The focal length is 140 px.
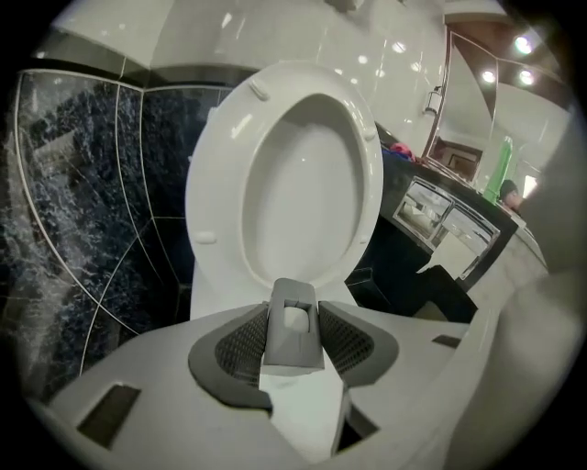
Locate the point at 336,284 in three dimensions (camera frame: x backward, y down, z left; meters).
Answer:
(-0.319, 0.128, -0.113)

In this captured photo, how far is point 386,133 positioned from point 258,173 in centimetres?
59.1

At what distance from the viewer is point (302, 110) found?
0.524 feet

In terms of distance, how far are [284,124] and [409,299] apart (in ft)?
3.82

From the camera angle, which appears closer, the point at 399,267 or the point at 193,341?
the point at 193,341

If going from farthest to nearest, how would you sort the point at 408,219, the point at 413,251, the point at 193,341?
the point at 413,251 > the point at 408,219 > the point at 193,341

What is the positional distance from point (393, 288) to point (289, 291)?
1105 mm

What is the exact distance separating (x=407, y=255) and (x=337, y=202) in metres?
0.88

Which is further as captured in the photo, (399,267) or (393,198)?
(399,267)

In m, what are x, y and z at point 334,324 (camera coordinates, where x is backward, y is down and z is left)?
(-0.084, 0.065, -0.031)

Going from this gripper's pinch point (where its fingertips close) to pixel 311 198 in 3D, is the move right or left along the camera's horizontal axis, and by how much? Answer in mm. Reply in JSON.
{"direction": "right", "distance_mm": 31}

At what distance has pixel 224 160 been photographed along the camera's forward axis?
0.464ft

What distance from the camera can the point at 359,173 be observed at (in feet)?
0.72

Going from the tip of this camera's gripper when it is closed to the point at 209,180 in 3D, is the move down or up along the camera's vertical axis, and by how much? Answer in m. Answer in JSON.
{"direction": "up", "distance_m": 0.116}

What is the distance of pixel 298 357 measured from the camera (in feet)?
0.27

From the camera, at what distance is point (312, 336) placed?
96 millimetres

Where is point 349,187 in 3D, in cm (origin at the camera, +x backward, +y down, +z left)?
(-23.6, -8.2, -11.0)

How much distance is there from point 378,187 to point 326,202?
115 millimetres

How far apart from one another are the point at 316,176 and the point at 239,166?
143 mm

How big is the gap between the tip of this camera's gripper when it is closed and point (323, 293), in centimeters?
28.4

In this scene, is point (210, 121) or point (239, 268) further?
point (239, 268)

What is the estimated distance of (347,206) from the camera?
25.1 cm

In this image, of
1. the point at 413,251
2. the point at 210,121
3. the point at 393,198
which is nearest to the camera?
the point at 210,121

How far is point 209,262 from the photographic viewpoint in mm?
190

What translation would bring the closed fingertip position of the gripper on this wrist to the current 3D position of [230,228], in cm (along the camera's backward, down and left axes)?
(-5.8, -5.9, 8.4)

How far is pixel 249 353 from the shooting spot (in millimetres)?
75

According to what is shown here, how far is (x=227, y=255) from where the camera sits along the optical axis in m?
0.19
